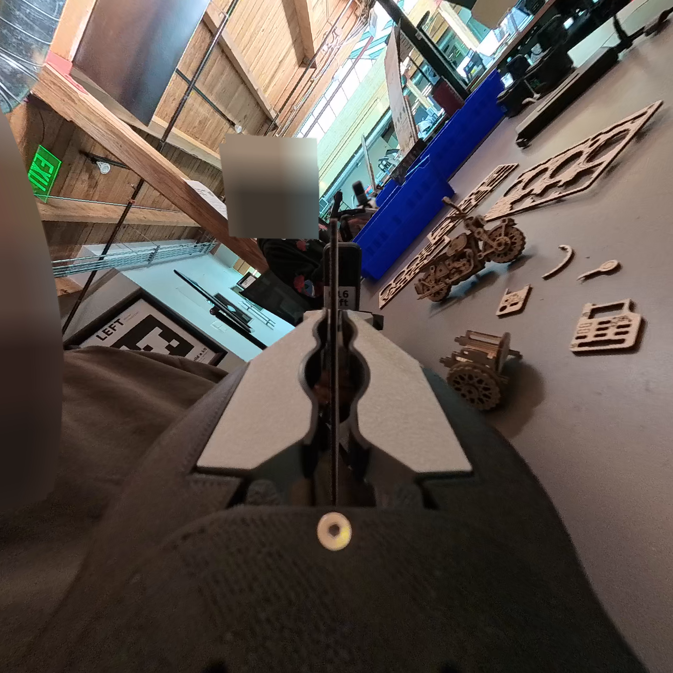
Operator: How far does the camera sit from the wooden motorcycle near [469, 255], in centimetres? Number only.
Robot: 29.6
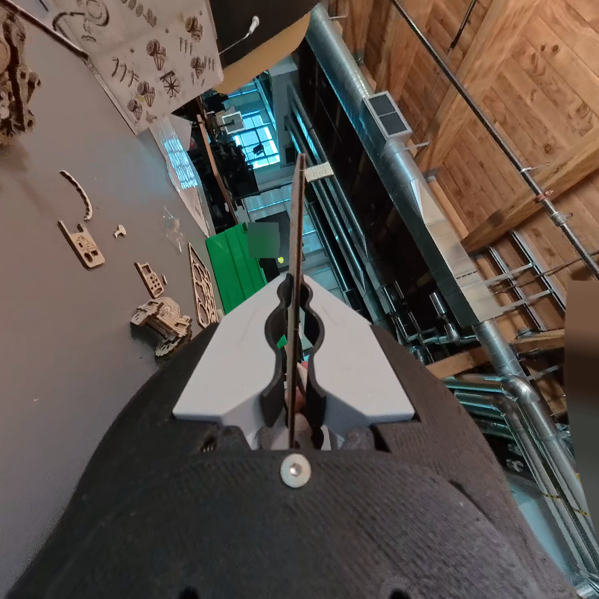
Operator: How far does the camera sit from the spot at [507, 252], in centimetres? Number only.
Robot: 282.8
